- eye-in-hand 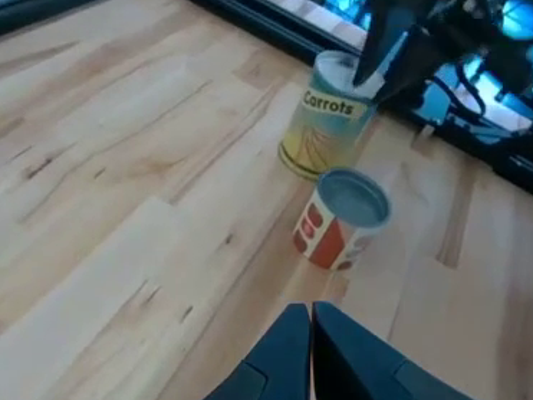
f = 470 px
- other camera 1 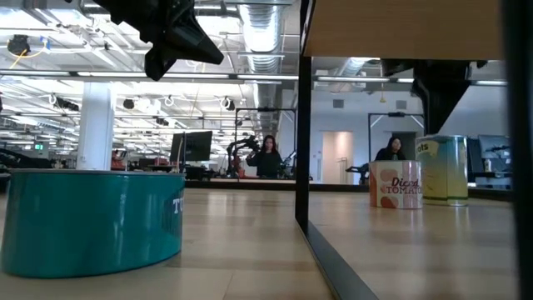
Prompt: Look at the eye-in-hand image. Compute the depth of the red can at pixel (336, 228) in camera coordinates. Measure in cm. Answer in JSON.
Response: {"answer_cm": 35.3}

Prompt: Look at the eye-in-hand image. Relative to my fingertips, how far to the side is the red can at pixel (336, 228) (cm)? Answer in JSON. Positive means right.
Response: {"right_cm": 4.2}

